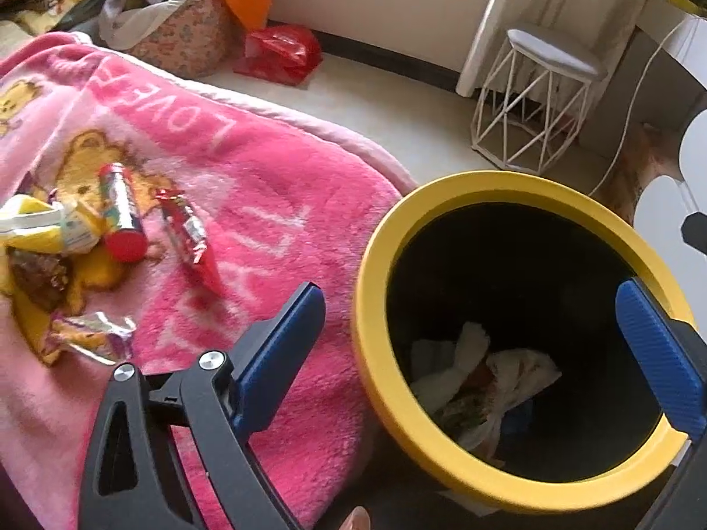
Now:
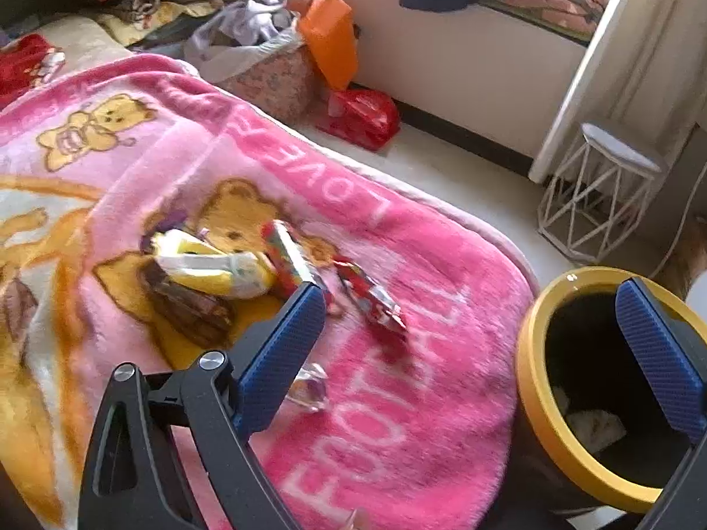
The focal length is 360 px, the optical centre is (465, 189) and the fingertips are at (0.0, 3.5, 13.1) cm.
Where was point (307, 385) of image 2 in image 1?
[109, 340]
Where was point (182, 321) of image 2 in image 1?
[33, 288]
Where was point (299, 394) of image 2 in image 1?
[103, 351]
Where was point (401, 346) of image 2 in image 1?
[209, 288]
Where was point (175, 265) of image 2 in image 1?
[8, 228]
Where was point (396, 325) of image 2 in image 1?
[199, 262]
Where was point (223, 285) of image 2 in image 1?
[53, 241]
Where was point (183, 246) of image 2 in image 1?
[23, 208]
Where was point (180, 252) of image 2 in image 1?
[18, 214]
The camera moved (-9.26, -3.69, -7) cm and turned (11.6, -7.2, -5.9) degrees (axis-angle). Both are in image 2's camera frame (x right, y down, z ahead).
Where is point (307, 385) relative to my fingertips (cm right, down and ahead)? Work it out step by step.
In image 1: (109, 340)
Lens distortion: too large to triangulate
Depth: about 18.6 cm
Right of the camera: about -10.0 cm
Down from the camera: about 12.3 cm
Offset = (right, down, depth) - fingertips = (-10.0, 12.3, 18.6) - (0.0, 3.5, 13.1) = (-10.0, 8.8, 5.5) cm
Would the fingertips close on that exact spot? no
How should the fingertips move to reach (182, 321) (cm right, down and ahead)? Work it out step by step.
In image 1: (33, 288)
Lens distortion: too large to triangulate
Depth: about 19.0 cm
Right of the camera: about -20.9 cm
Down from the camera: about 9.8 cm
Offset = (right, down, depth) - fingertips = (-20.9, 9.8, 19.0) - (0.0, 3.5, 13.1) = (-20.9, 6.3, 5.9) cm
Would the fingertips close on that exact spot? no
